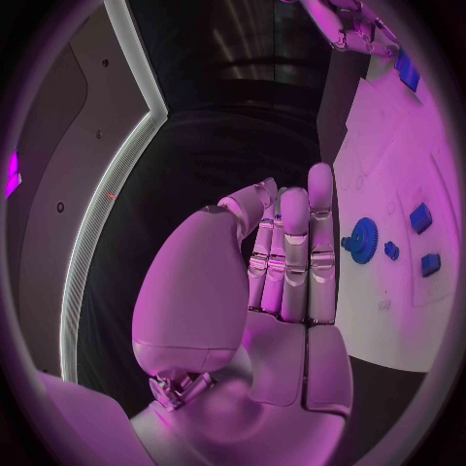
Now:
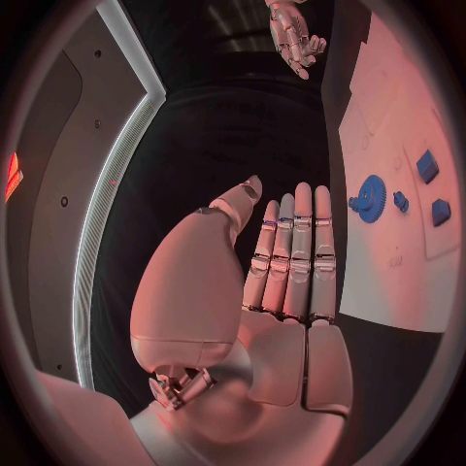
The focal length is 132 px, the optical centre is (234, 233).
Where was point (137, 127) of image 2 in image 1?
[137, 143]
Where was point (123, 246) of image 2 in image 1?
[116, 261]
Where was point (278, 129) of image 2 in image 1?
[274, 158]
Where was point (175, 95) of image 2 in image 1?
[176, 116]
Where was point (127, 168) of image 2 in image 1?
[125, 183]
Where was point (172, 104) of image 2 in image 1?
[173, 124]
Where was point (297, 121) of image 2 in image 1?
[293, 151]
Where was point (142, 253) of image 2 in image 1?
[134, 272]
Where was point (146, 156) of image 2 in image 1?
[144, 174]
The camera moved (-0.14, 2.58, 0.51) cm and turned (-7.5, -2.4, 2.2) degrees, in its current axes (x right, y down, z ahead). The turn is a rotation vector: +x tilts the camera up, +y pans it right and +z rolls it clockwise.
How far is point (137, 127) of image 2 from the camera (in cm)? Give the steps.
Match in image 1: (137, 143)
Lens distortion: too large to triangulate
Depth ≈ 107.5 cm
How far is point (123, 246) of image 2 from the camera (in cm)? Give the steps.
Match in image 1: (116, 261)
Lens distortion: too large to triangulate
Depth ≈ 84.6 cm
